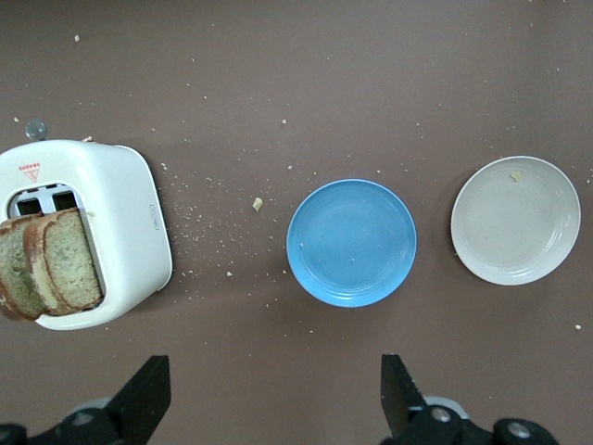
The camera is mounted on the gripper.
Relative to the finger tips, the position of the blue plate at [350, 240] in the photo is higher.
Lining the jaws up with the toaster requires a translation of 26.4cm to the left and 9.8cm up.
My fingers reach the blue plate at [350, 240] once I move 8.9cm to the right, 0.5cm up and 40.0cm forward.
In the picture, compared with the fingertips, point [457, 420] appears lower.
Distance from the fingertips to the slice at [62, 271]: 30.9cm.
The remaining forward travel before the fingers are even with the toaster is 24.1cm.
